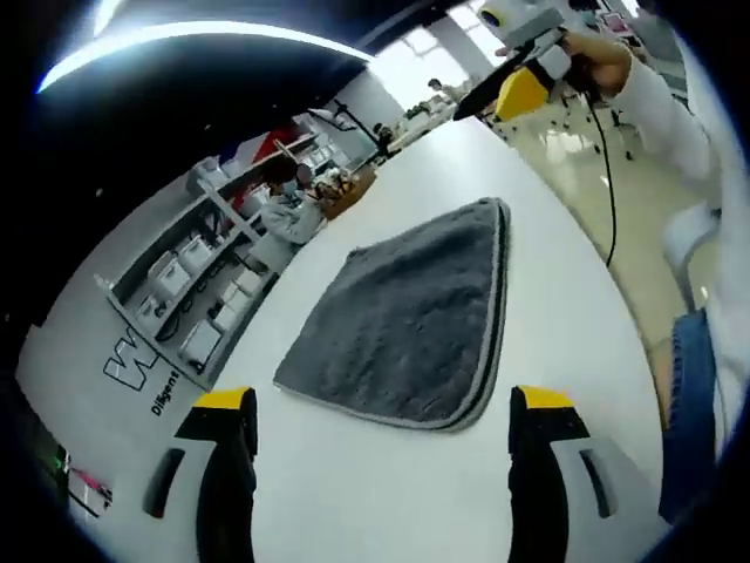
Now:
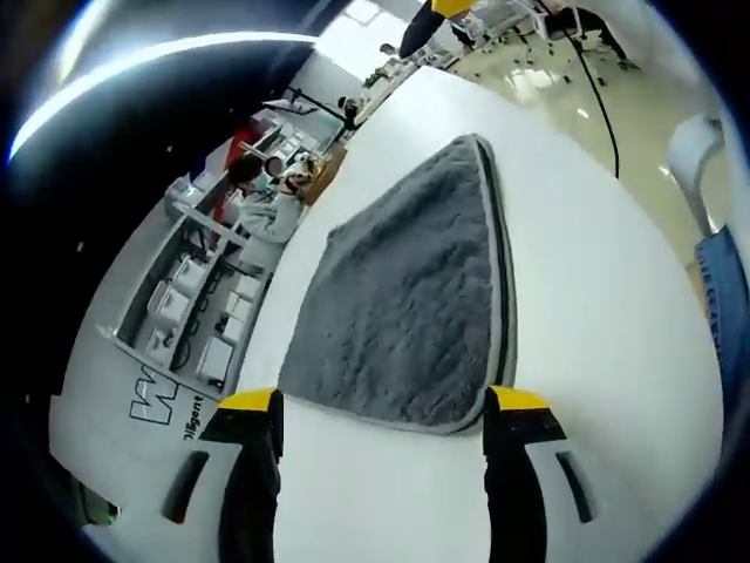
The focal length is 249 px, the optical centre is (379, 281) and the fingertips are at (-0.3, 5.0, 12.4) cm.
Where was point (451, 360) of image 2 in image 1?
[447, 372]
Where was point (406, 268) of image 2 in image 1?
[420, 297]
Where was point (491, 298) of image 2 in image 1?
[484, 332]
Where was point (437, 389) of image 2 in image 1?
[432, 393]
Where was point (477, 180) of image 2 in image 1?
[492, 240]
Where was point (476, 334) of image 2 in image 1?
[470, 356]
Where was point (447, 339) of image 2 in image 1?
[446, 356]
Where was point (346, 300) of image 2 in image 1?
[360, 313]
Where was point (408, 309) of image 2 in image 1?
[417, 329]
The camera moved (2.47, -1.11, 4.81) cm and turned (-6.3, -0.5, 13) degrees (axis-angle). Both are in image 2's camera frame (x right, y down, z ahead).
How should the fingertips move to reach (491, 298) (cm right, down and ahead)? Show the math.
Match in image 1: (484, 332)
Lens distortion: small
Without the rotation = (484, 332) rotated by (6.3, 0.5, -13) degrees = (491, 280)
Parallax in y = 280 - 298 = -18 px
Pixels from centre = 280 - 281 = -1 px
Depth = (focal length × move down - pixels from centre × move ahead) / parallax = (249 × (-1.11) - (-1) × 4.81) / (-18) = (-276.39 - (-4.81)) / (-18) = -271.58 / (-18) = 15.1 cm
Right of the camera ≈ 7.4 cm
Down from the camera ≈ 1.1 cm
From the fingertips = (right, down, depth) - fingertips = (7.4, 1.1, 15.1) - (-0.3, 5.0, 12.4) = (7.7, -3.9, 2.7) cm
Is that point where the fingertips would close? no
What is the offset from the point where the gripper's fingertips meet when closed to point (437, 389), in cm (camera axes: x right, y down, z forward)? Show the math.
Match in image 1: (432, 393)
Lens distortion: small
Without the rotation = (432, 393) rotated by (6.3, 0.5, -13) degrees = (452, 348)
Parallax in y = 348 - 389 = -41 px
Pixels from centre = 348 - 281 = 67 px
Depth = (focal length × move down - pixels from centre × move ahead) / parallax = (249 × (-1.11) - 67 × 4.81) / (-41) = (-276.39 - 322.27) / (-41) = -598.66 / (-41) = 14.6 cm
Right of the camera ≈ 3.7 cm
Down from the camera ≈ 7.0 cm
From the fingertips = (right, down, depth) - fingertips = (3.7, 7.0, 14.6) - (-0.3, 5.0, 12.4) = (4.0, 2.0, 2.2) cm
Is that point where the fingertips would close? no
